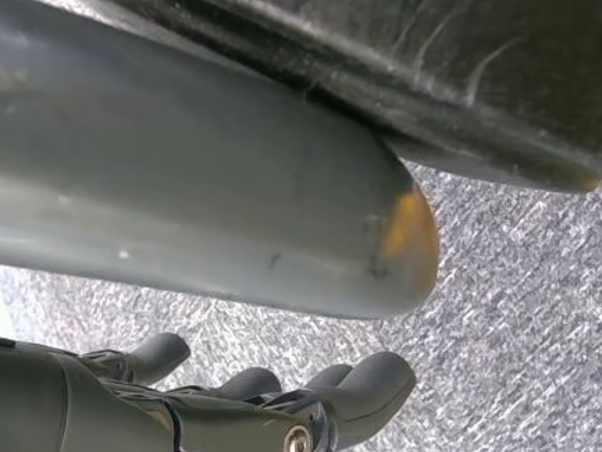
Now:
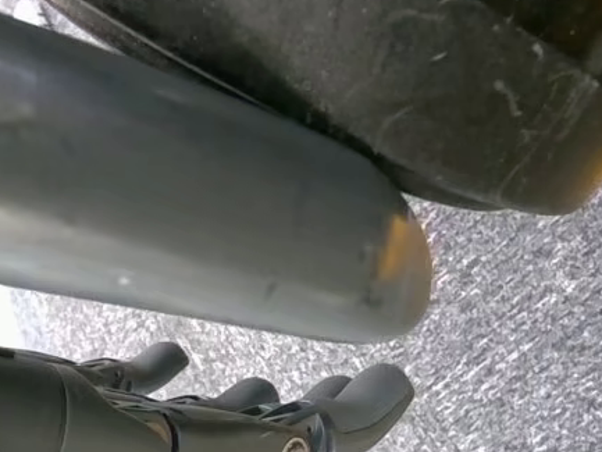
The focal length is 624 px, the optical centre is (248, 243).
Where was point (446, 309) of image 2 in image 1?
[475, 346]
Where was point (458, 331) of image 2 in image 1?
[489, 368]
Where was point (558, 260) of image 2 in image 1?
[587, 287]
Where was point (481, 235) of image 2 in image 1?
[504, 267]
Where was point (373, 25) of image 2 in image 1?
out of view
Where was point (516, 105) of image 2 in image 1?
out of view
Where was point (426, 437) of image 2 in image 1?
out of view
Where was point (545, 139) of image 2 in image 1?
out of view
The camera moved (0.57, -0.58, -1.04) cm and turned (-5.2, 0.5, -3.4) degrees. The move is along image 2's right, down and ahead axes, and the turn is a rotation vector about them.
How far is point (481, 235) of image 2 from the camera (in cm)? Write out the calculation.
Same point in image 1: (504, 267)
Lens distortion: small
Corrected for the turn = (504, 267) rotated by (5.2, -0.5, 3.4) degrees = (497, 225)
Disparity in x = 497 - 481 = 16 px
Pixels from centre = 497 - 248 = 249 px
Depth = (focal length * move right - pixels from centre * move ahead) / disparity = (624 * 0.57 - 249 * (-1.04)) / 16 = (355.68 - (-258.96)) / 16 = 614.64 / 16 = 38.4 cm
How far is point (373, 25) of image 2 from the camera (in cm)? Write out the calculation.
Same point in image 1: out of view, so can't triangulate
Depth ~ 5.2 cm
